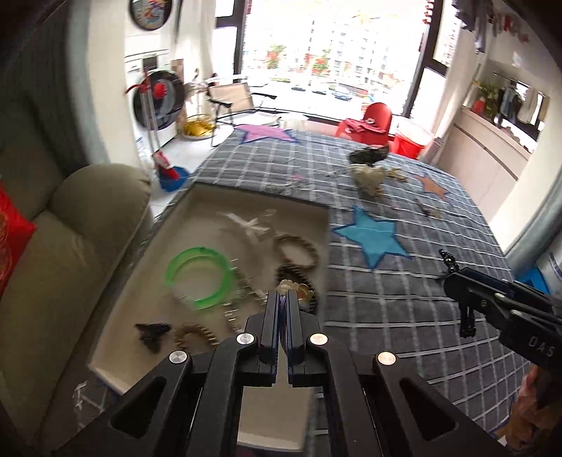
[request] how about point <249, 214>, is it farther than 18 cm from the camera
True or false?
[reply] True
[request] how about point <446, 122>, is it farther than 310 cm from the camera
True or false?
[reply] False
[request] how about point <433, 308>, is it farther than 10 cm from the camera
True or false?
[reply] True
[request] how about point <334, 102>, is it farther than 310 cm from the camera
True or false?
[reply] False
[request] how about point <376, 297>, is it farther than 40 cm from the camera
True or false?
[reply] False
[request] how about point <397, 225>, is it farther than 20 cm from the camera
True or false?
[reply] True
